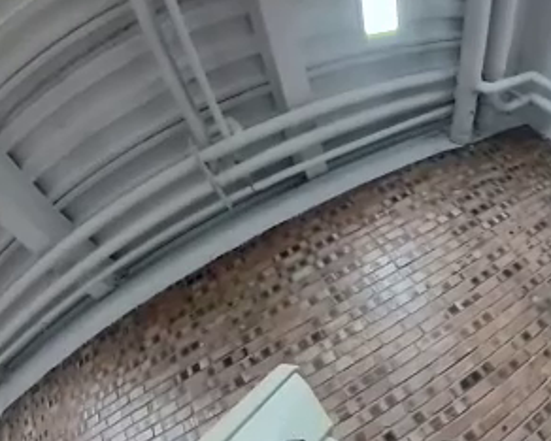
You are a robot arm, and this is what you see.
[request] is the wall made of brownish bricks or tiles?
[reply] yes, it is
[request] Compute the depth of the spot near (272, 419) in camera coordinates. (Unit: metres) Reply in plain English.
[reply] From the lens, the spot near (272, 419) is about 0.126 meters away.
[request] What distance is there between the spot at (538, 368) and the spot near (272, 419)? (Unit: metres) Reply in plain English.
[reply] The spot at (538, 368) and the spot near (272, 419) sit about 1.320 meters from each other.
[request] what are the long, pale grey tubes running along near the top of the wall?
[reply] they look like painted pipes.
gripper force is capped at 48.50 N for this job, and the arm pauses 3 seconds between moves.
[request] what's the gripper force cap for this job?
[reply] the gripper force is capped at 48.50 N.
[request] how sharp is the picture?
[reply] it's a bit soft and grainy, without much fine detail.
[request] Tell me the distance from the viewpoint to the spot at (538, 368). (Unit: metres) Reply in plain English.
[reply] In this image, the depth of the spot at (538, 368) is roughly 0.729 meters.
